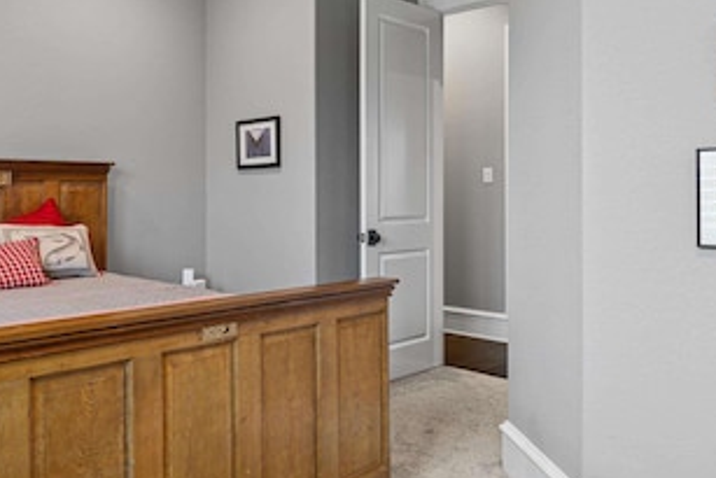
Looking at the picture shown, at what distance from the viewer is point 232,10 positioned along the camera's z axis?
14.1ft

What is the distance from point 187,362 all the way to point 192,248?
273cm

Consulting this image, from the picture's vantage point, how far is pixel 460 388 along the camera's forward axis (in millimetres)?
4186

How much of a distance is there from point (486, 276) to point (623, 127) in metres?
3.60

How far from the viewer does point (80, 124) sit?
3.74m

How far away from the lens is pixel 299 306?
6.96 feet

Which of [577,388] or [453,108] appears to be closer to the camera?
[577,388]

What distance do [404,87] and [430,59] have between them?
1.17ft

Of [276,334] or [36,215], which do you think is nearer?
[276,334]

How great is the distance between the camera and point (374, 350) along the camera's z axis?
245 cm

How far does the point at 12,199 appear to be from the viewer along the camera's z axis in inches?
132

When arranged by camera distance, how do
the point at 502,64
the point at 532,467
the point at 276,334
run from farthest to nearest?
the point at 502,64, the point at 532,467, the point at 276,334

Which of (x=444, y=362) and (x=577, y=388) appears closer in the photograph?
(x=577, y=388)

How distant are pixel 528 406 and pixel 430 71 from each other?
94.3 inches

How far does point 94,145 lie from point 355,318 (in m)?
2.33

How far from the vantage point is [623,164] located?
220 centimetres

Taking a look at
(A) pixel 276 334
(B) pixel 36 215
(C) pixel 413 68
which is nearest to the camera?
(A) pixel 276 334

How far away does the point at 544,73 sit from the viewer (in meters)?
2.52

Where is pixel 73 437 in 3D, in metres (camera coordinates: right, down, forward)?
(-0.69, 0.48, 1.52)

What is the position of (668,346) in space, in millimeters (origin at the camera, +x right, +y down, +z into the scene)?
(893, 310, 2158)

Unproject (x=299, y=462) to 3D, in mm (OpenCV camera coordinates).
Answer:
(-204, 724, 2176)

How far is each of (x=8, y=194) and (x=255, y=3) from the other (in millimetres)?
1973

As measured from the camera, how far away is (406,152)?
4225mm
